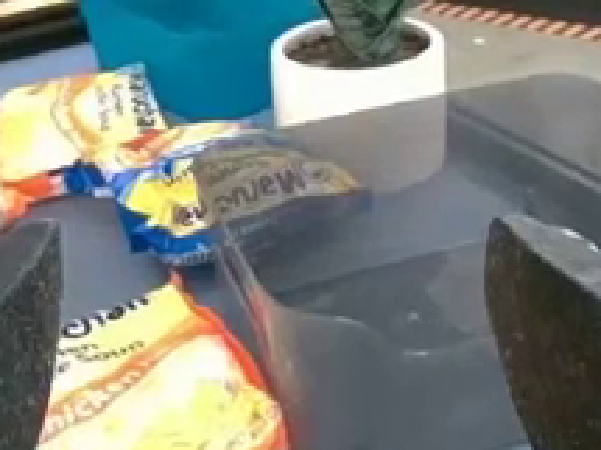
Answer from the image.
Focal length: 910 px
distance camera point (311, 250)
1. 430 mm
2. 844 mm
1
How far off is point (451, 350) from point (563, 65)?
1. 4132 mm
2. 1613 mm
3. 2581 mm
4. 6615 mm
3
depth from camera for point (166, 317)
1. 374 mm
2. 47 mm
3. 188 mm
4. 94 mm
1
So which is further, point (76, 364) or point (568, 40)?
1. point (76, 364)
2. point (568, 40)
2
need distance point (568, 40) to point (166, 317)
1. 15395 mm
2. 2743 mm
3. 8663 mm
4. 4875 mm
2
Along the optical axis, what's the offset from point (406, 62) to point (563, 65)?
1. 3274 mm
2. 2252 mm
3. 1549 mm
2
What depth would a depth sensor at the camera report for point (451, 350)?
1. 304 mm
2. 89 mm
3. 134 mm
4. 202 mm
1
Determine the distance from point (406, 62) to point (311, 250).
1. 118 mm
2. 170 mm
1
